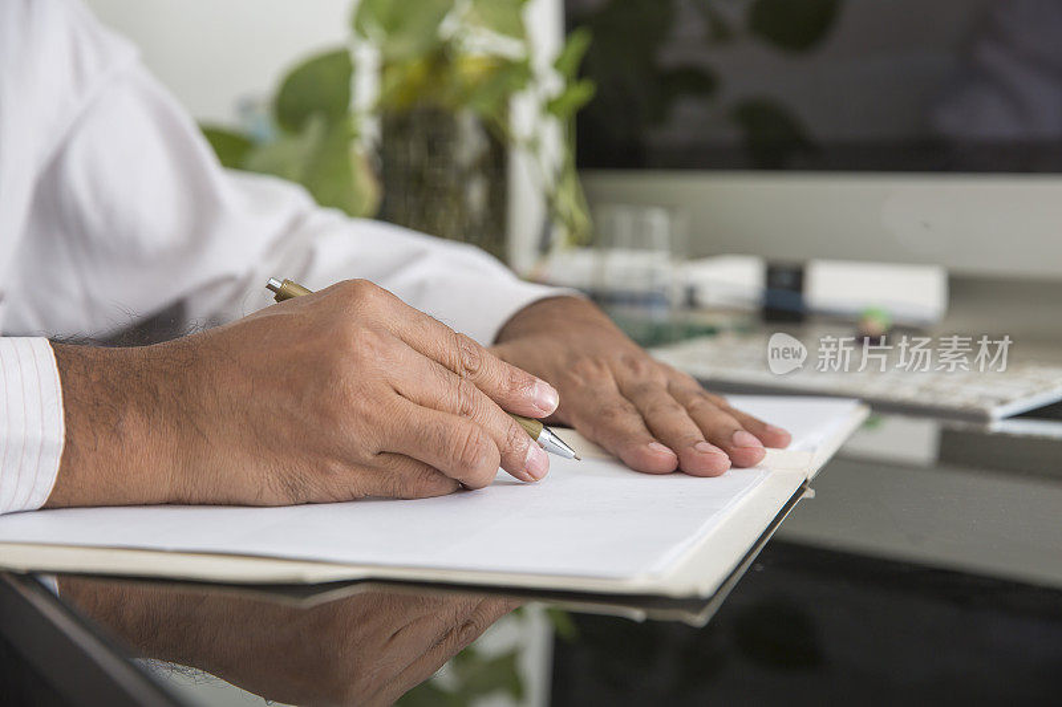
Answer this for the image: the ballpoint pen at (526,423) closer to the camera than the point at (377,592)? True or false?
False.
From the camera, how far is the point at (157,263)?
74.9 centimeters.
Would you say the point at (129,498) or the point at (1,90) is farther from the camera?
The point at (1,90).
